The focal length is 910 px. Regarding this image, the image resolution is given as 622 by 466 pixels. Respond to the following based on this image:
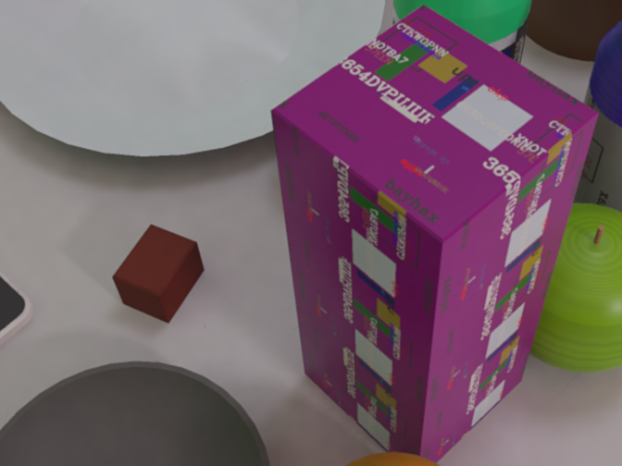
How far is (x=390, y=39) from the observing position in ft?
0.996

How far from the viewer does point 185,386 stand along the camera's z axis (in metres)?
0.410

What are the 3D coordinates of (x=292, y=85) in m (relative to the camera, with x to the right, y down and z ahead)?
(-0.011, -0.086, 0.532)

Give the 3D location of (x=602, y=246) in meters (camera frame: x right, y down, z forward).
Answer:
(0.122, 0.006, 0.383)

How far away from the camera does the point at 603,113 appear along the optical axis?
0.390m

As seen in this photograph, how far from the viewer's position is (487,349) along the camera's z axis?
351 mm

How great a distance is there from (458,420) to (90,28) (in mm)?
355

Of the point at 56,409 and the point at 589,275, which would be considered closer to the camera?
the point at 589,275

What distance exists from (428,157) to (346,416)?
184mm

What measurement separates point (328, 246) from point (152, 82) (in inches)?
10.71

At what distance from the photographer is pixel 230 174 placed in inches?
20.10

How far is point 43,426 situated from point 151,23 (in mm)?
284

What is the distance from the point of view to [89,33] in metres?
0.581

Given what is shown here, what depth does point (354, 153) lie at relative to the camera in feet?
0.901

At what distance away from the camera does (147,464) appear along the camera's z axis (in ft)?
1.336
